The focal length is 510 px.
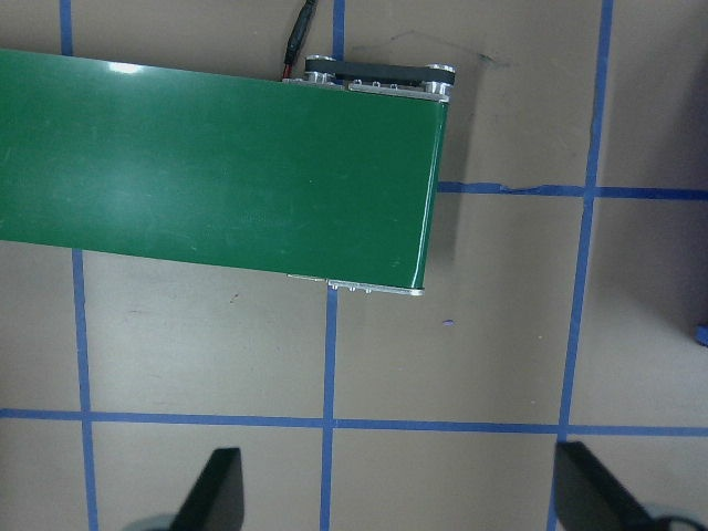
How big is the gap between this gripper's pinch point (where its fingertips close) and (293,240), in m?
0.275

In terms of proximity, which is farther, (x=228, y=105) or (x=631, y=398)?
(x=631, y=398)

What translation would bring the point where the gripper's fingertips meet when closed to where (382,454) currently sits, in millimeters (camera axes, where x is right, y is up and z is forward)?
(11, -138, 368)

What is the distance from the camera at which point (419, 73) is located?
0.397 m

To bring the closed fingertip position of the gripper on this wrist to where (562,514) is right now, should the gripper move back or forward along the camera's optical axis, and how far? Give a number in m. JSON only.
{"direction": "back", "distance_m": 0.019}

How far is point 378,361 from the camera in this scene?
1.674 ft

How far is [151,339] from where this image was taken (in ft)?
1.656

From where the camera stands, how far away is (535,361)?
1.679ft

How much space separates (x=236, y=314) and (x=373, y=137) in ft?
0.730

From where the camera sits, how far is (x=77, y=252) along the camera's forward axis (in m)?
0.489

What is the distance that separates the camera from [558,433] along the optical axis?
52.5 centimetres

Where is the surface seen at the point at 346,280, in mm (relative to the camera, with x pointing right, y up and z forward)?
(-11, -15, 421)

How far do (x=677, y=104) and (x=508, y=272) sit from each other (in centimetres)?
21.7

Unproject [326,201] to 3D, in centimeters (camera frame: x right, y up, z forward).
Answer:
(-2.7, 4.8, 41.0)

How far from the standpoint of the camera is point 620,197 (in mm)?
484

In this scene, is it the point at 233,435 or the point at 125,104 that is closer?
the point at 125,104

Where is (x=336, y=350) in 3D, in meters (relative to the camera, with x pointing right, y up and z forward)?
(-0.024, -0.087, 0.508)

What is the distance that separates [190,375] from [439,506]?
0.959ft

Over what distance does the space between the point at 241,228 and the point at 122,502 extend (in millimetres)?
343

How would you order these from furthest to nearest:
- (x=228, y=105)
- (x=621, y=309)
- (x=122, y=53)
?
(x=621, y=309), (x=122, y=53), (x=228, y=105)

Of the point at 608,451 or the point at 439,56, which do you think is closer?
the point at 439,56

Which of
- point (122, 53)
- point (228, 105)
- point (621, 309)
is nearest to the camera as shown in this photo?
point (228, 105)

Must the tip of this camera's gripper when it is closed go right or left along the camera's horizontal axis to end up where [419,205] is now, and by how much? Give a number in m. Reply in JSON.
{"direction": "right", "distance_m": 0.037}

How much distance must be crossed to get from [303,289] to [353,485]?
0.705 ft

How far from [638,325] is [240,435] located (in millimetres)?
415

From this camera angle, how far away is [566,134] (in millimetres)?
473

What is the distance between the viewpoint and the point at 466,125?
471 mm
